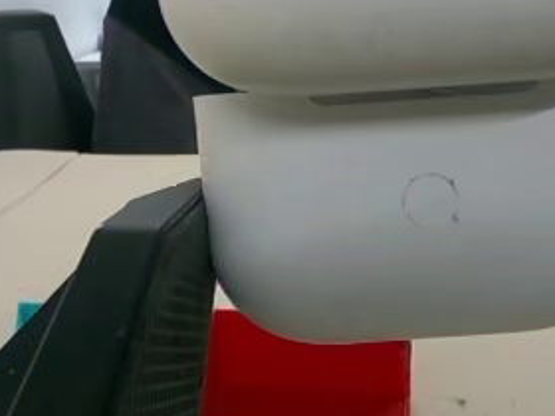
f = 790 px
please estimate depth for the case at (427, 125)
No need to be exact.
Approximately 0.08 m.
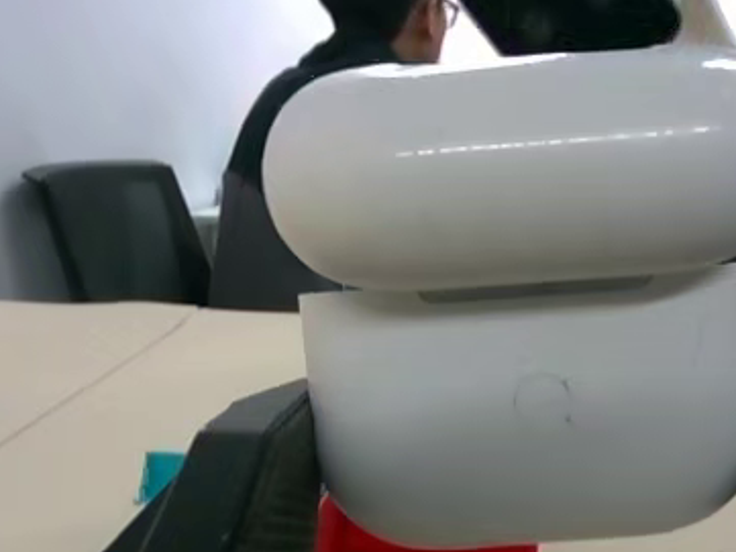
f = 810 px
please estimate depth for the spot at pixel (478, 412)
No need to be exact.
Approximately 0.08 m.
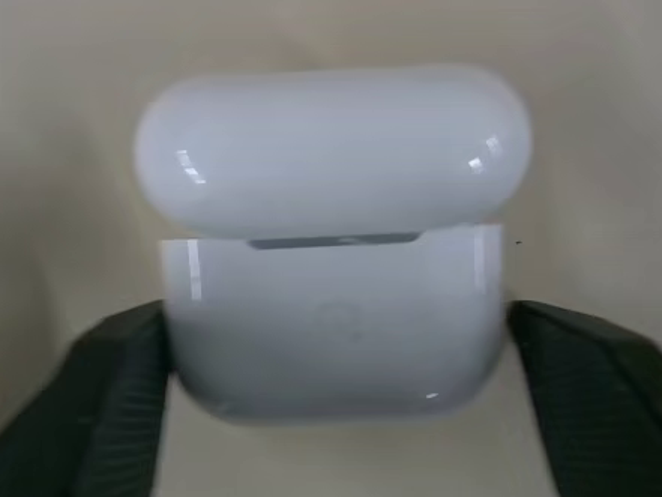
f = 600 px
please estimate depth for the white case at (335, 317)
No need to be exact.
Approximately 0.08 m.
